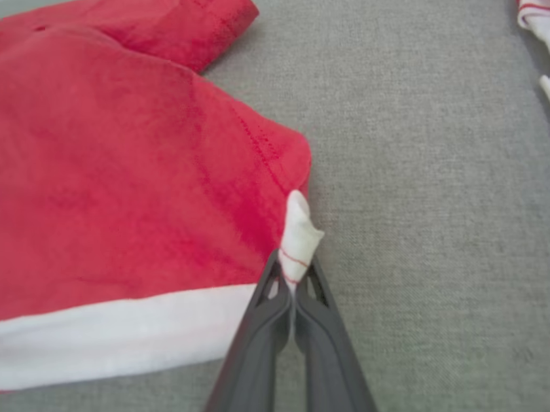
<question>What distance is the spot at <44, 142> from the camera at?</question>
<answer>Approximately 5.9 inches.</answer>
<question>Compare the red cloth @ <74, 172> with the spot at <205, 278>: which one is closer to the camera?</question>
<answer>The spot at <205, 278>.</answer>
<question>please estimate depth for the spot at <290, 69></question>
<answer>Approximately 6.8 inches.</answer>
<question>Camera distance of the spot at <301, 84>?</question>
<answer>Approximately 6.5 inches.</answer>
